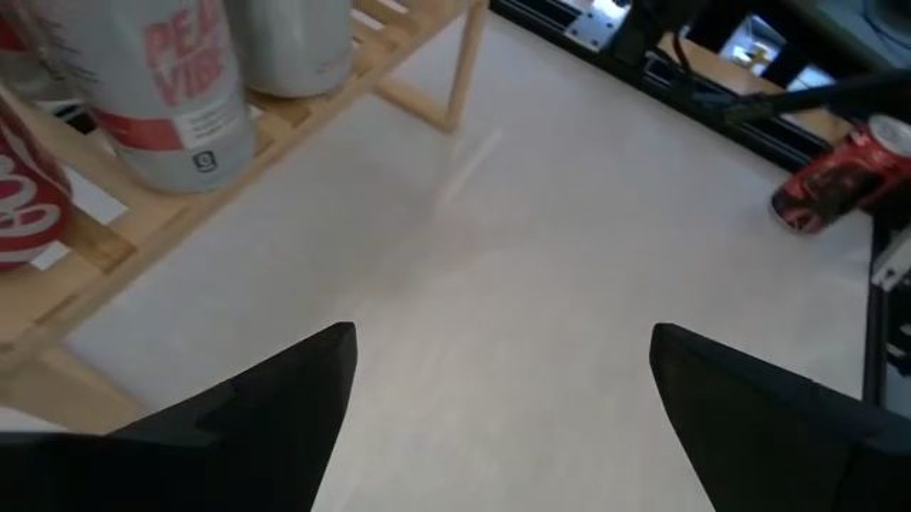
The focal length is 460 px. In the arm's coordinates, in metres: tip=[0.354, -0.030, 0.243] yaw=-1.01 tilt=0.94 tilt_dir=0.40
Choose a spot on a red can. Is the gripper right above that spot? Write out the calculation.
Red can: at (36, 194)
Where the gripper would land: (397, 481)
Gap right in the image ≈ -0.151 m
Gap up in the image ≈ 0.062 m
Image right, in the arm's axes = (cos(yaw), sin(yaw)) = (cos(-1.01), sin(-1.01)) = (0.532, -0.847)
Image up, in the arm's axes = (-sin(yaw), cos(yaw)) = (0.847, 0.532)
Move = gap right × image right + gap up × image up = -0.151 × (0.532, -0.847) + 0.062 × (0.847, 0.532) = (-0.028, 0.161) m
New position = tip + move = (0.354, -0.030) + (-0.028, 0.161) = (0.326, 0.131) m
Length of the move = √((-0.028)² + 0.161²) = 0.163 m
Lined up (within 0.02 m)? 0.163 ≥ 0.02, so no
